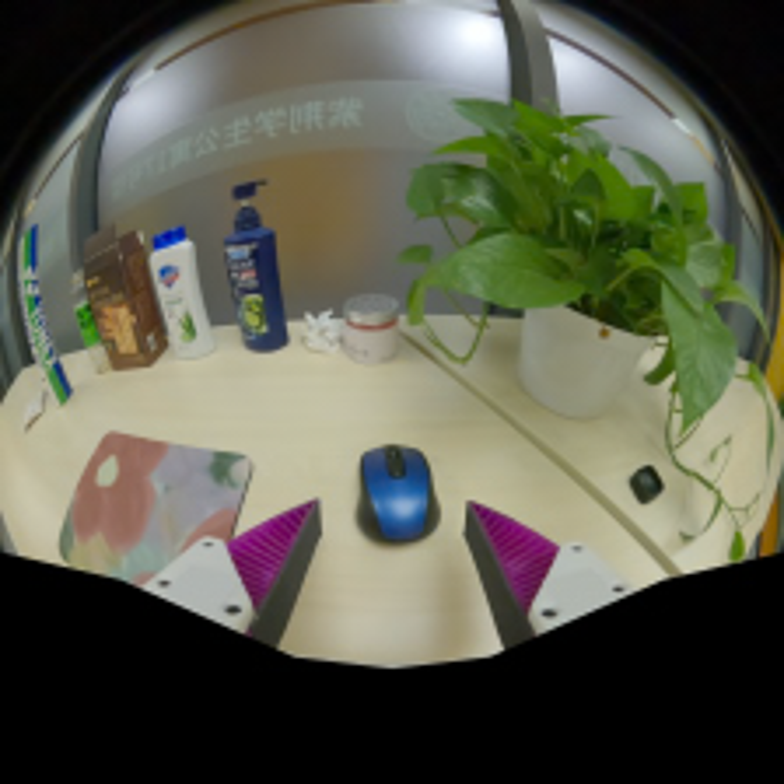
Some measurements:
Listing the leafy plant at [554, 222] and the mouse at [397, 502] by position from left to right, someone accidentally reversed the order. Which ended up first, the leafy plant at [554, 222] or the mouse at [397, 502]?
1: the leafy plant
2: the mouse
1: the leafy plant
Someone behind the camera is looking at the mouse at [397, 502]. Which way should they turn their head to see the leafy plant at [554, 222], right or left?
1: right
2: left
1: right
If the photo is cropped starting at the lower edge, would the mouse at [397, 502] be removed before the leafy plant at [554, 222]?
1: yes
2: no
1: yes
If the photo is trimmed a little at a time from the bottom, which of the mousepad at [148, 519] or the leafy plant at [554, 222] gets cut off first?
1: the leafy plant
2: the mousepad
2: the mousepad
